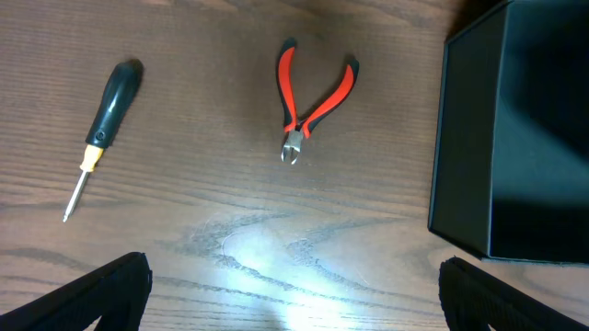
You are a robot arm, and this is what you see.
From where the picture was taken, the spot at pixel (420, 265) is about 28.6cm away.
The distance of the spot at pixel (515, 219) from the spot at pixel (332, 208) is about 17.7cm.
A straight line from the spot at pixel (426, 316) to the spot at pixel (40, 143) would be 39.5cm long.
